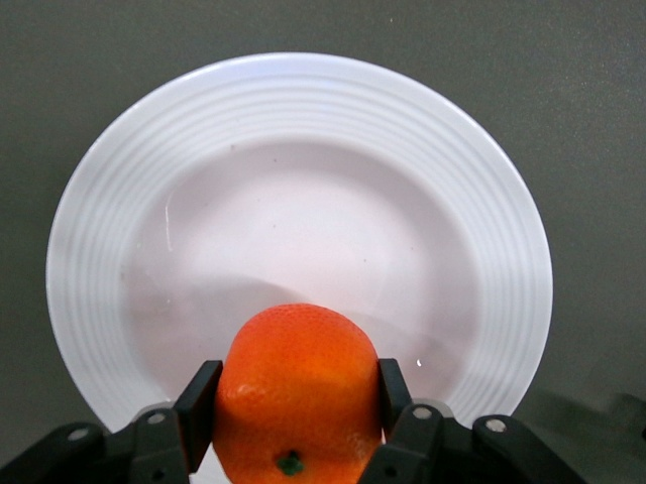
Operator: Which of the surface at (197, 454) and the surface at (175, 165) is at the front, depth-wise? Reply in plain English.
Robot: The surface at (197, 454) is nearer the lens.
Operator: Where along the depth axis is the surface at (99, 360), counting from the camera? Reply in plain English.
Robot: It's 182mm away.
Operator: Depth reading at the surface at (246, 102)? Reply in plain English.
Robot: It's roughly 152mm from the lens.
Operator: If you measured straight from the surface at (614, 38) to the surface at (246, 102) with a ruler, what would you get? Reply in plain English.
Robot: approx 161mm
